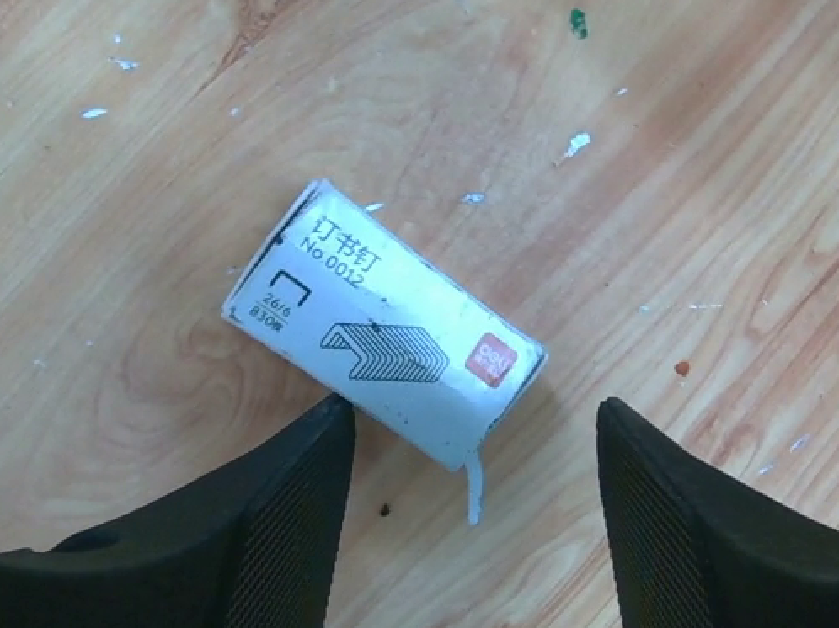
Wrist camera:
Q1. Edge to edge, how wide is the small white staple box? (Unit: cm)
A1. 2.9

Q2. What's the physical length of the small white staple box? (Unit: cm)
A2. 5.5

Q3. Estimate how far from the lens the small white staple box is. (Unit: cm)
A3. 13.3

